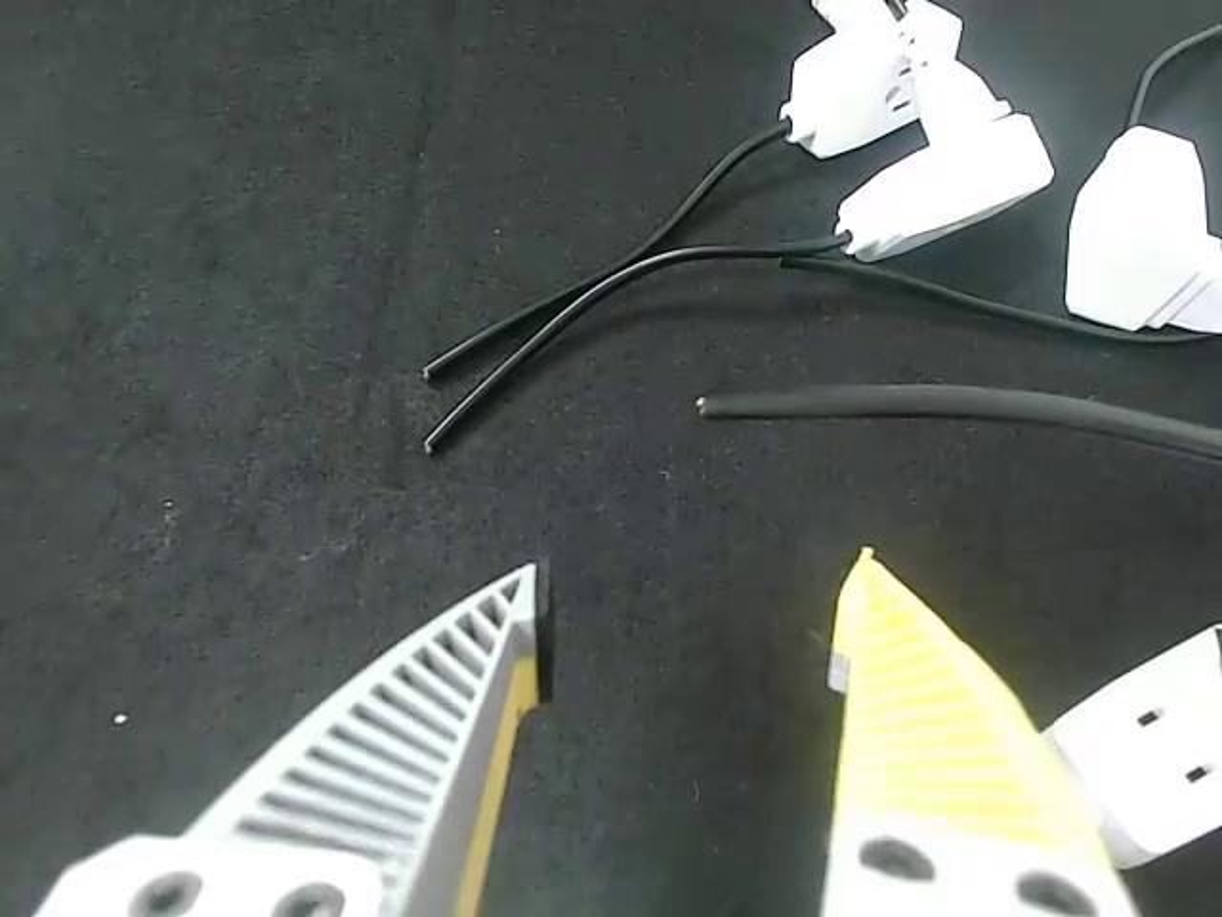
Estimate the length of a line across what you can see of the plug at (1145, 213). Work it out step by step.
Physical span ≈ 5.3 cm
Opposite edges: (1143, 326), (1148, 129)
Span in the image = √((1148 - 1143)² + (326 - 129)²) = 197 px
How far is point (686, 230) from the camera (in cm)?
25.1
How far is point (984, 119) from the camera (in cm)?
23.1
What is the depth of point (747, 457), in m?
0.217
